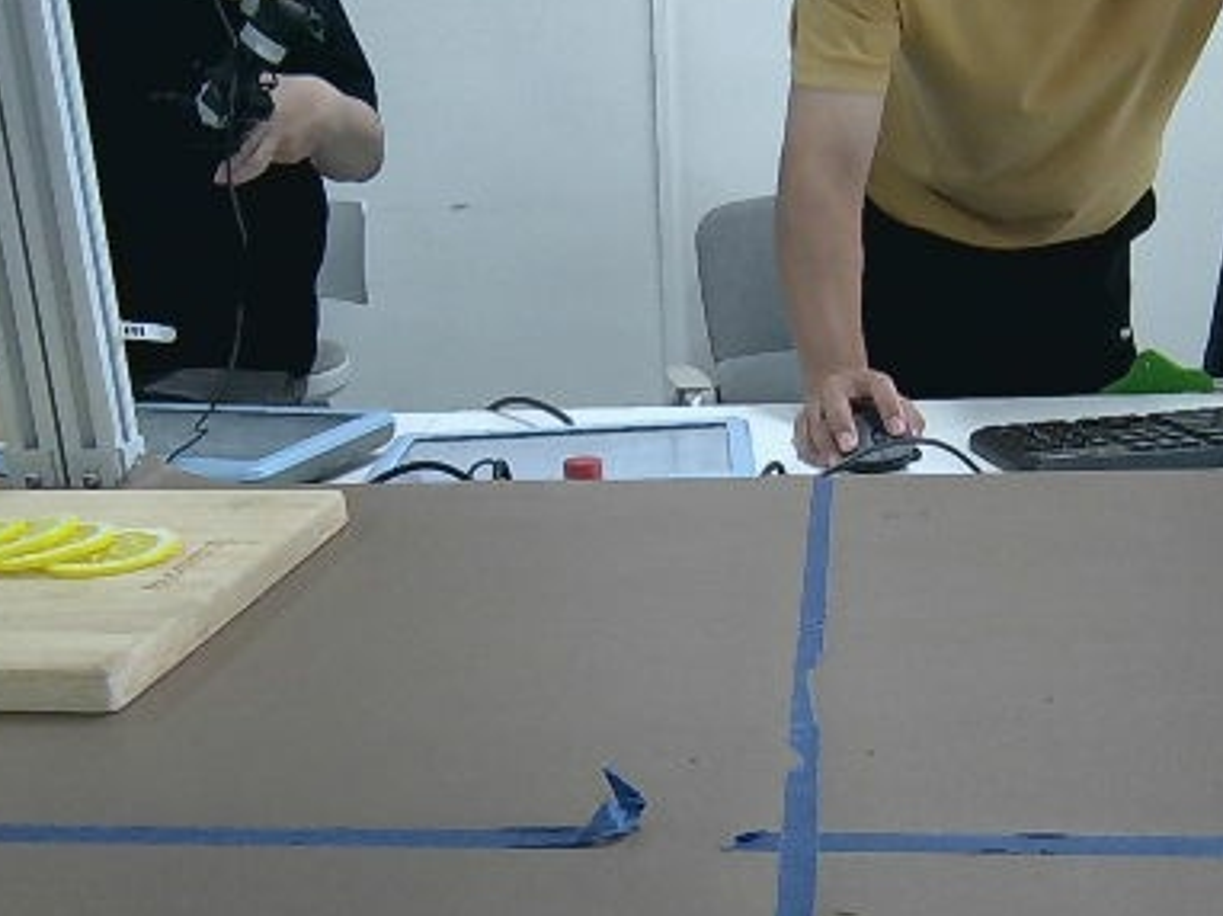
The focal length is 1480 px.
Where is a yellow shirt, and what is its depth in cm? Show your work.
Pixel: (1029, 43)
Endpoints: (795, 60), (1195, 60)
Size in pixels = 1195 - 795 = 400 px
Actual size ≈ 40.6 cm
Depth = focal length · actual size / size in pixels = 1480 · 40.6 / 400 = 150.2 cm
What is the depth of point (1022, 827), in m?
0.410
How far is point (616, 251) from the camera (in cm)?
260.0
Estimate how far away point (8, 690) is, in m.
0.513
